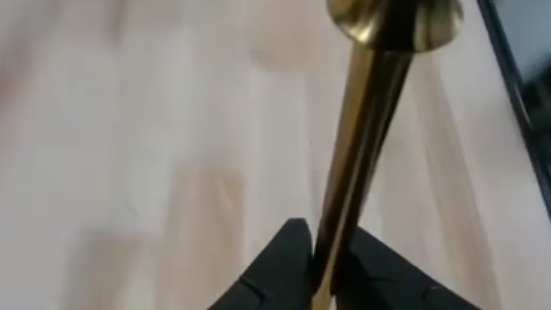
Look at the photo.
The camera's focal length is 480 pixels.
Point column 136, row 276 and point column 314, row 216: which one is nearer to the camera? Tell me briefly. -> Point column 136, row 276 is nearer the lens.
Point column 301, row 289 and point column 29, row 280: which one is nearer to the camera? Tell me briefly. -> Point column 301, row 289 is nearer the lens.
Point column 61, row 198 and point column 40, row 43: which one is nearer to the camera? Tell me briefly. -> Point column 61, row 198 is nearer the lens.
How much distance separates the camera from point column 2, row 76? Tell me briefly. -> Approximately 292 mm.
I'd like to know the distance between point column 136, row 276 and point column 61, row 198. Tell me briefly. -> approx 60 mm
